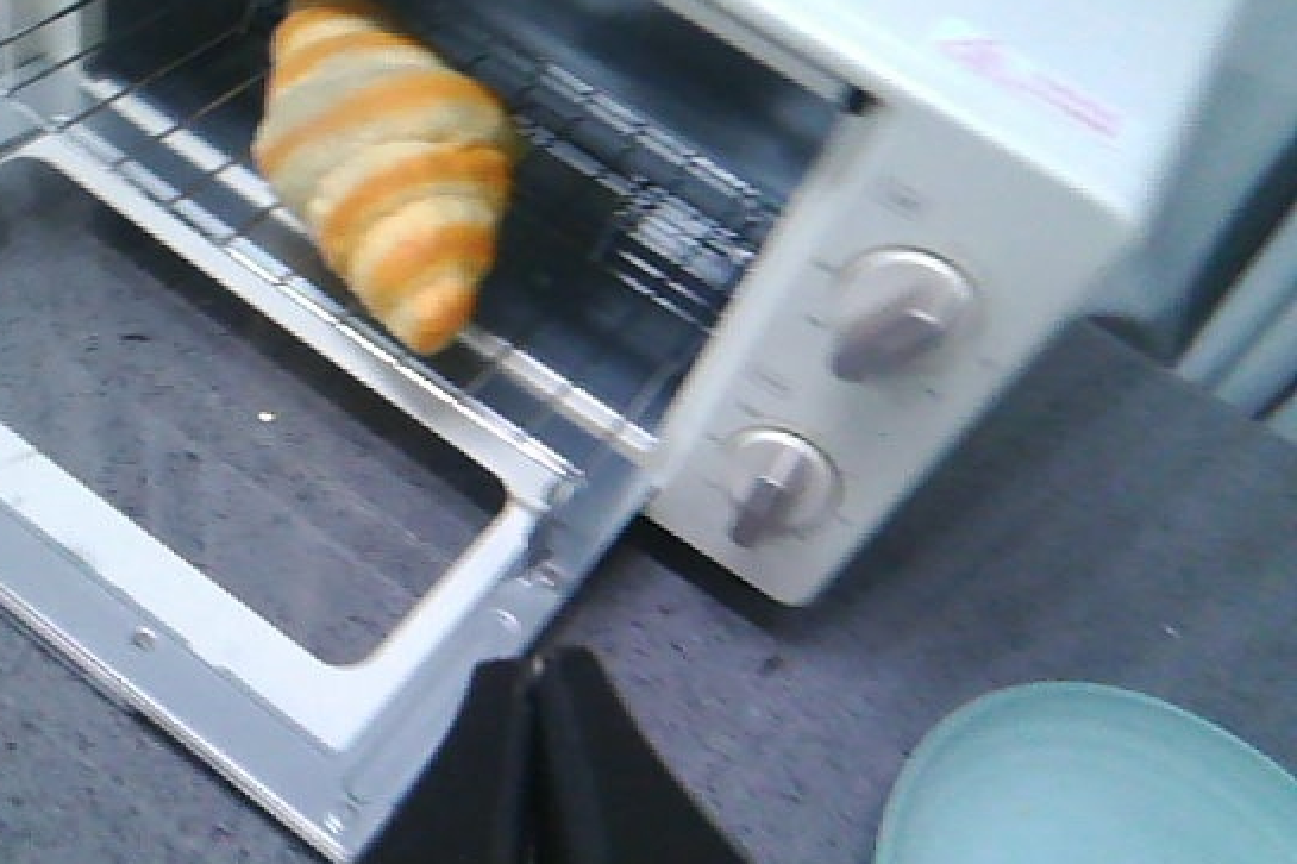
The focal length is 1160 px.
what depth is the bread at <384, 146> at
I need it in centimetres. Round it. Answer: approximately 35 cm
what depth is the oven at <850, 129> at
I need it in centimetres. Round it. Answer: approximately 30 cm
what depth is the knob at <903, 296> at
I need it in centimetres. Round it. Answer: approximately 30 cm
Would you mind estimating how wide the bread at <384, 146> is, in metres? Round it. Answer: approximately 0.07 m
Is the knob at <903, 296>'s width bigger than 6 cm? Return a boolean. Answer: false
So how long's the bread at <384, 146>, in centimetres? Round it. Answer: approximately 9 cm
